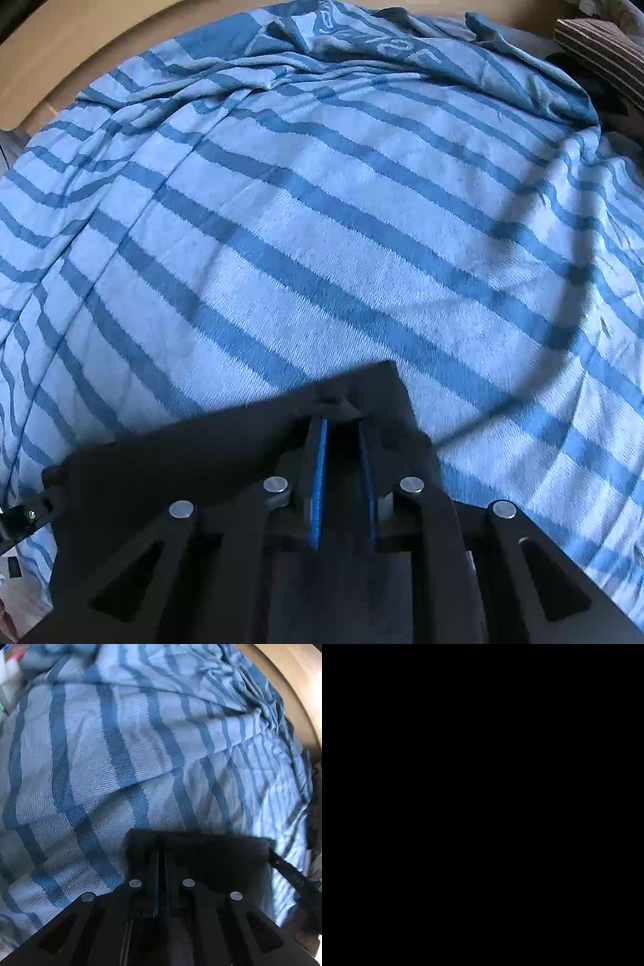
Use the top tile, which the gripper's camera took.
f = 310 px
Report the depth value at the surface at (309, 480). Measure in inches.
around 3.0 inches
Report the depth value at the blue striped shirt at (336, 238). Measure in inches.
around 5.3 inches
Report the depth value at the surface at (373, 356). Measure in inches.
around 4.6 inches
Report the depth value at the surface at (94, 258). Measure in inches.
around 5.9 inches
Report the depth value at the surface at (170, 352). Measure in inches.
around 5.0 inches
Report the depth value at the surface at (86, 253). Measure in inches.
around 5.8 inches
